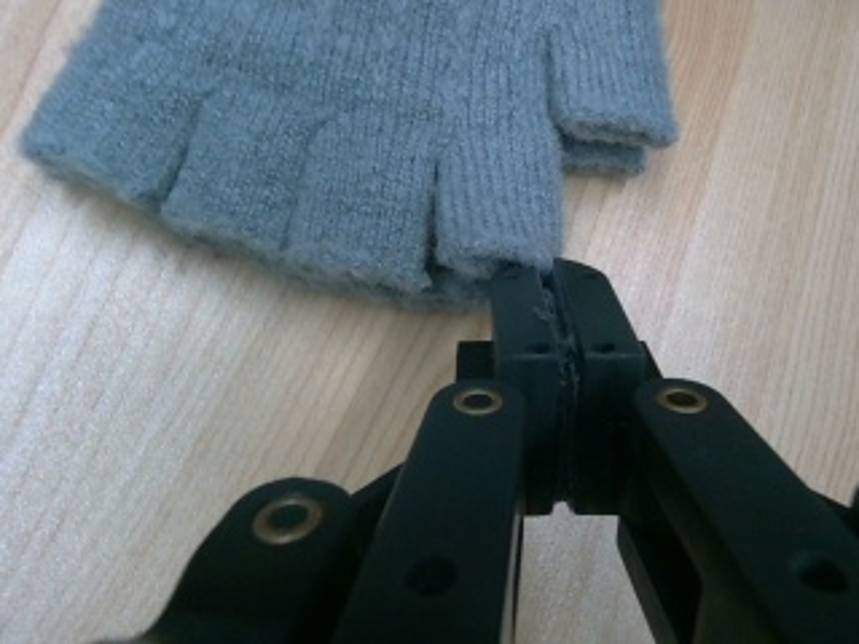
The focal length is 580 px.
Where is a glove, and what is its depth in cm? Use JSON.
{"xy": [342, 122], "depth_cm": 11.6}
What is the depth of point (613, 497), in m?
0.086
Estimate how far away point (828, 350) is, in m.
0.140
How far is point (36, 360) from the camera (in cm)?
10.4
